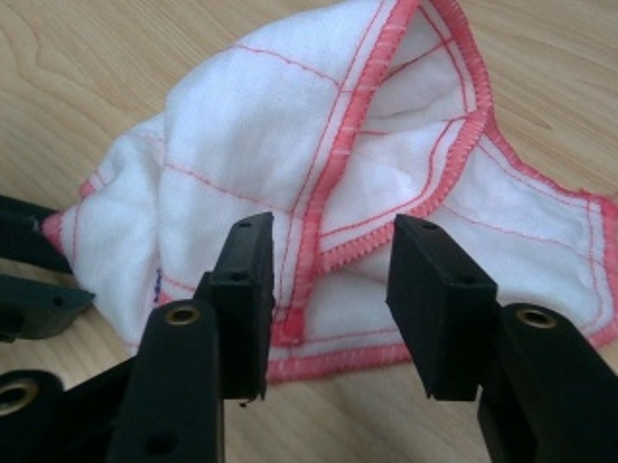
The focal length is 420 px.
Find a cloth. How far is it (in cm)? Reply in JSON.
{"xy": [327, 128], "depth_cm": 13.8}
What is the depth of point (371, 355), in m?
0.143
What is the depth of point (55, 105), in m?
0.210
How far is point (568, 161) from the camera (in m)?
0.197
